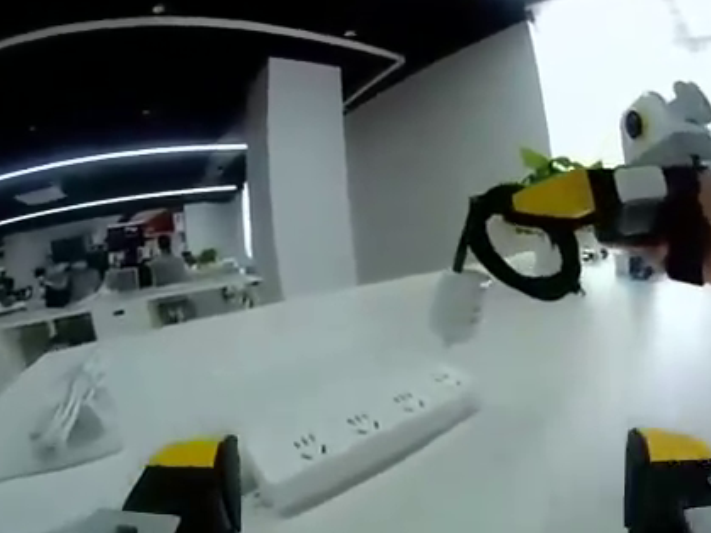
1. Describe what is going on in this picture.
A wrist or gripper camera looks across a white table in an office, with a white power strip in front and a clear bag to the left. A second black and yellow gripper reaches in from the right, near a small white object. Behind are a square pillar, a dark ceiling with strip lights, and desks with people.
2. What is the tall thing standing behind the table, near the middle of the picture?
A square white pillar.
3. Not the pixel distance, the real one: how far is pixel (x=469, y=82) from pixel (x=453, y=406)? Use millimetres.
Approximately 2982 mm.
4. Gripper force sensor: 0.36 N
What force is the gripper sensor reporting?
0.36 N
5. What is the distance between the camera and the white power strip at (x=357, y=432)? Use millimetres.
Approximately 237 mm.
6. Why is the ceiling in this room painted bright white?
It isn't; the ceiling is black.
